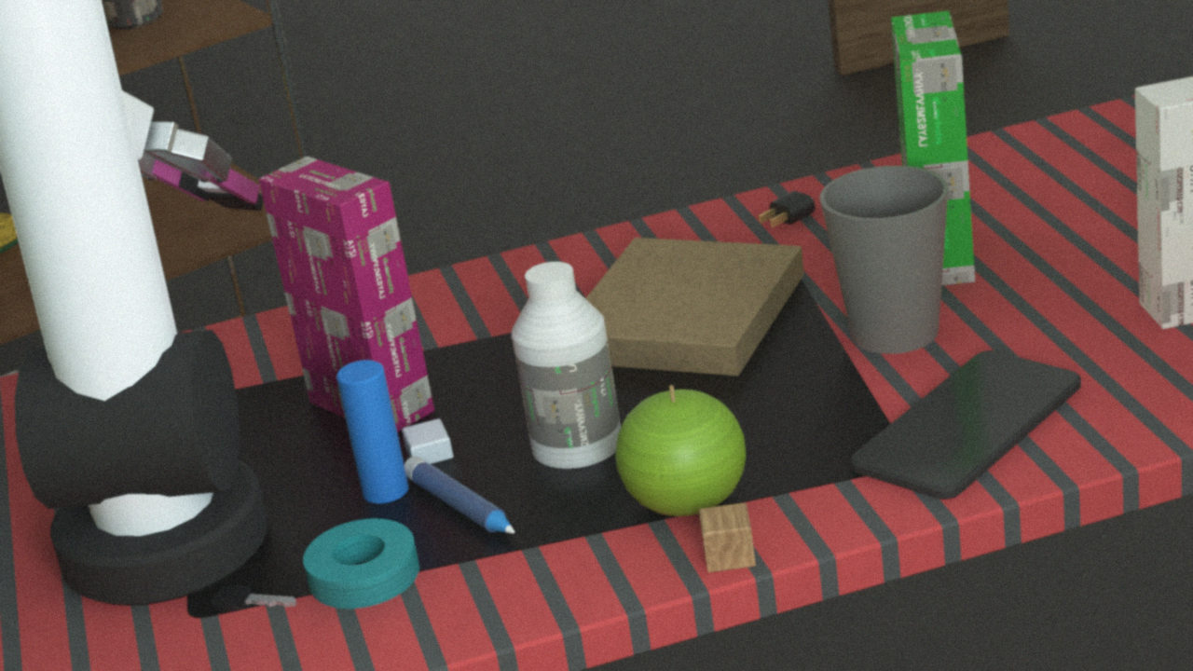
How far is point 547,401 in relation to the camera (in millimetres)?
1342

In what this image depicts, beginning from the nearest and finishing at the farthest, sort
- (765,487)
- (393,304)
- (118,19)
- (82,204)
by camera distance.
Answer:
(82,204) → (765,487) → (393,304) → (118,19)

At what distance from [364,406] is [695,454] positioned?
0.215 meters

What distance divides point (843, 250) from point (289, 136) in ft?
8.879

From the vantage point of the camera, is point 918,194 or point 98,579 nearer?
point 98,579

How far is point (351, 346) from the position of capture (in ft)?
4.635

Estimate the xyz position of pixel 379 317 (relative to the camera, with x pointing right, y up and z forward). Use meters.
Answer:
(-0.142, 0.012, 1.396)

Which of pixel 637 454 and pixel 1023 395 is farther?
pixel 1023 395

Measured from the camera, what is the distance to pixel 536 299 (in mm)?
1326

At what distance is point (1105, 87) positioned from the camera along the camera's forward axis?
3.671 m

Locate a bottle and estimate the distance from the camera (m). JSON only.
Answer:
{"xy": [565, 372], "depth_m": 1.330}

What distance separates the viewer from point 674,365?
1.453 metres

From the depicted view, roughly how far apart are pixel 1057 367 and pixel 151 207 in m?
1.415

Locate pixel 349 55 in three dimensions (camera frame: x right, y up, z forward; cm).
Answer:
(-50.4, 57.1, 434.5)

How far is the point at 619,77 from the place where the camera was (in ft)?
13.209

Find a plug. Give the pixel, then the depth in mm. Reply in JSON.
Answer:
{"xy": [788, 209], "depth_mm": 1628}

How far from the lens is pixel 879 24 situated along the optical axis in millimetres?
3851

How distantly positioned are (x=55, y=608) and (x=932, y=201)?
627 mm

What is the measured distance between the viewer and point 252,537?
1315 millimetres
